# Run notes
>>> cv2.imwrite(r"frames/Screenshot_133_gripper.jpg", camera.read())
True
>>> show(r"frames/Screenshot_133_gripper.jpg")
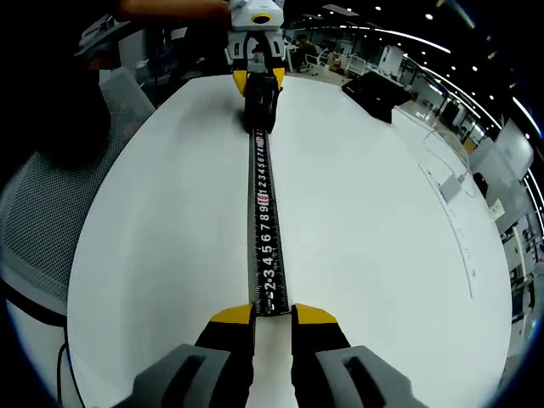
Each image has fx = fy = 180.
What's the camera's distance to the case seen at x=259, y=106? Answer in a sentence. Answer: Measured from the camera, the case seen at x=259, y=106 is 215 mm away.
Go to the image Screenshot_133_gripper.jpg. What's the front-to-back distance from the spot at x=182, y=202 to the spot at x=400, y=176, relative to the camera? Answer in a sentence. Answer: Taking the spot at x=182, y=202 as the reference, the spot at x=400, y=176 is farther away by 80 mm.
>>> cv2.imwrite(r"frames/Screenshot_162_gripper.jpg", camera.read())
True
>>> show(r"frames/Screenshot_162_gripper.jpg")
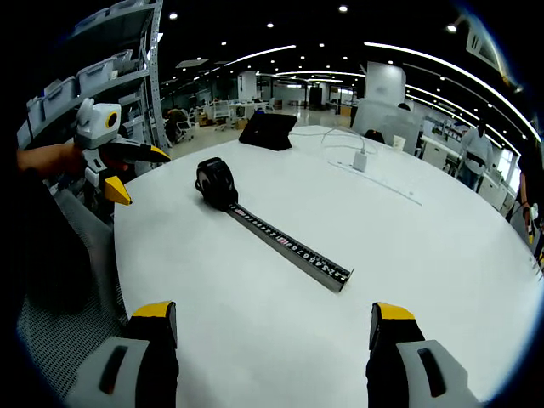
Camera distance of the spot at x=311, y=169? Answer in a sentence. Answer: Seen from the camera, the spot at x=311, y=169 lies at a depth of 459 mm.
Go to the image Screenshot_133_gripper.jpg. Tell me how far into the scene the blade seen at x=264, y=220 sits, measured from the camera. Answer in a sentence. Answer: The image puts the blade seen at x=264, y=220 at a depth of 160 mm.
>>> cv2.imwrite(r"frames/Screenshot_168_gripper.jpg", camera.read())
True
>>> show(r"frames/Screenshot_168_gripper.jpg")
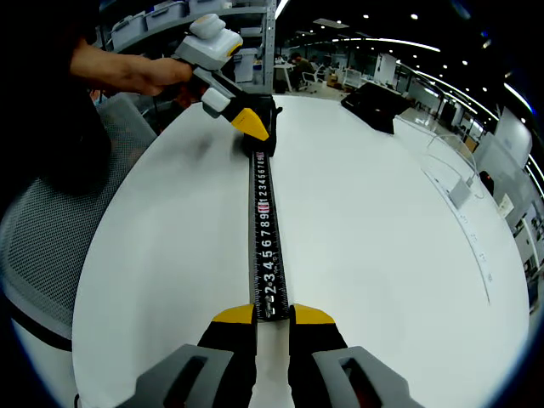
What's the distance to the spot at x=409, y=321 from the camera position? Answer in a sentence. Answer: Looking through the camera, the spot at x=409, y=321 is about 112 mm away.
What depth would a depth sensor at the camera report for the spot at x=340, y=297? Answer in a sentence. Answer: From where the picture was taken, the spot at x=340, y=297 is about 133 mm away.
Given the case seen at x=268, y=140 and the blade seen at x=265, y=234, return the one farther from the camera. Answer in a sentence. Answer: Out of the case seen at x=268, y=140 and the blade seen at x=265, y=234, the one further from the camera is the case.
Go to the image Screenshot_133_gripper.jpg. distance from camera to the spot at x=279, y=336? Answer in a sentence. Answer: The z-distance from the camera to the spot at x=279, y=336 is 117 mm.
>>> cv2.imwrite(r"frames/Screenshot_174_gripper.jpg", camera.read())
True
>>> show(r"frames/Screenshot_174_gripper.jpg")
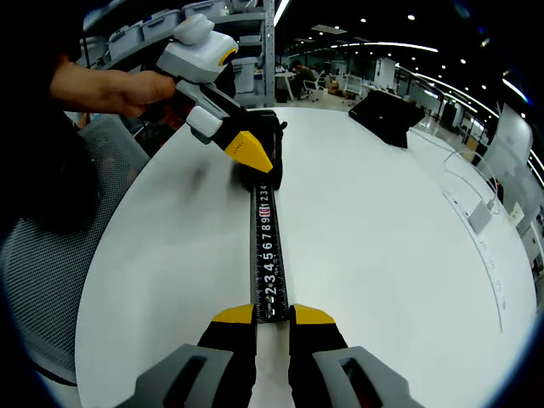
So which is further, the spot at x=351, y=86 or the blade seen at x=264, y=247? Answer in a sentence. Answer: Looking at the spot at x=351, y=86 and the blade seen at x=264, y=247, the one further back is the spot at x=351, y=86.
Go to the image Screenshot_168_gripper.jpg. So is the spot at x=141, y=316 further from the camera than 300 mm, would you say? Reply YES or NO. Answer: NO
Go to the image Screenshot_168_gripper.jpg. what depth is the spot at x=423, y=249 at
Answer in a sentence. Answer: From the lens, the spot at x=423, y=249 is about 162 mm away.
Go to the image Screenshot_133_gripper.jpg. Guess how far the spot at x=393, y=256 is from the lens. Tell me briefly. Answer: The spot at x=393, y=256 is at a depth of 167 mm.
